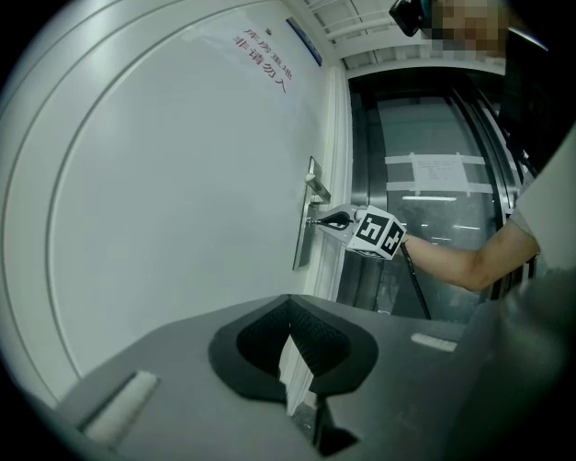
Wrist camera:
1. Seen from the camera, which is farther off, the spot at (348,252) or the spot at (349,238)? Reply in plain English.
As for the spot at (348,252) and the spot at (349,238), the farther away is the spot at (348,252).
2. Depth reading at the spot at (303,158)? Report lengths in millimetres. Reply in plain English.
Seen from the camera, the spot at (303,158) lies at a depth of 354 mm.
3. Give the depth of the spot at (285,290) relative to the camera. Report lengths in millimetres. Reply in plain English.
The spot at (285,290) lies at roughly 336 mm from the camera.
